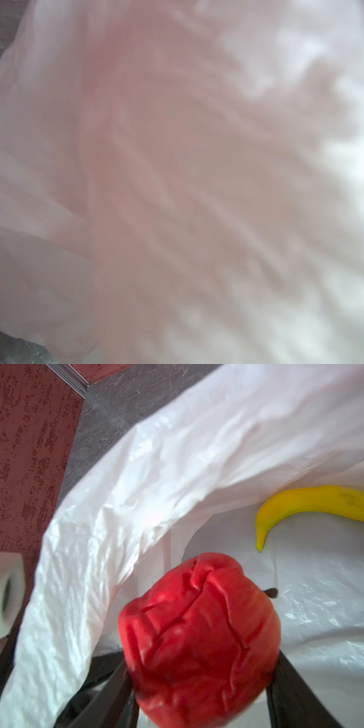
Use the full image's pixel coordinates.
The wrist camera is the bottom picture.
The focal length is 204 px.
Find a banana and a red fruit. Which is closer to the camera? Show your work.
Banana: at (329, 502), depth ≈ 23.8 cm
Red fruit: at (199, 632), depth ≈ 7.1 cm
Compare the depths: 7.1 < 23.8
Closer to the camera: red fruit
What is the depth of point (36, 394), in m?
0.582
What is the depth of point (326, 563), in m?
0.255
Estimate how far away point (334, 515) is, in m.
0.261
